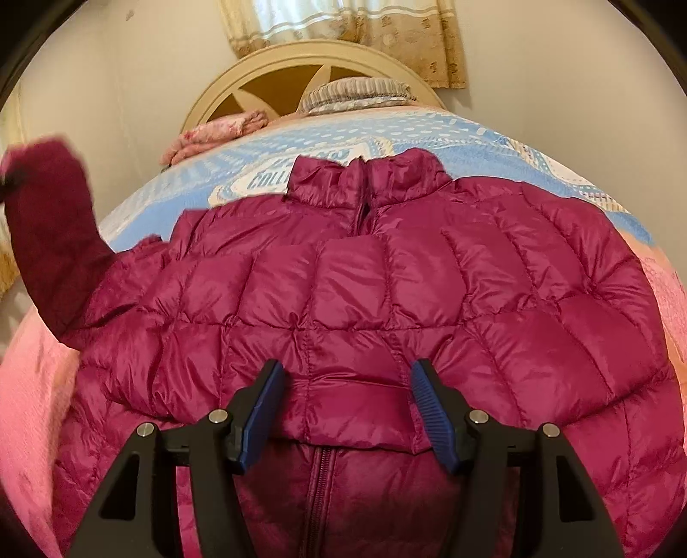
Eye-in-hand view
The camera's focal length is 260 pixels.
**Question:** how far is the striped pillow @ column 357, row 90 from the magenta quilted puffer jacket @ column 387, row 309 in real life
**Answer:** Roughly 141.4 centimeters

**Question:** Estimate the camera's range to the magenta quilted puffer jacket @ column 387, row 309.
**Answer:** Roughly 13.7 centimeters

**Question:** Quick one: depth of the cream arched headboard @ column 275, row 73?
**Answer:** Roughly 116.1 centimeters

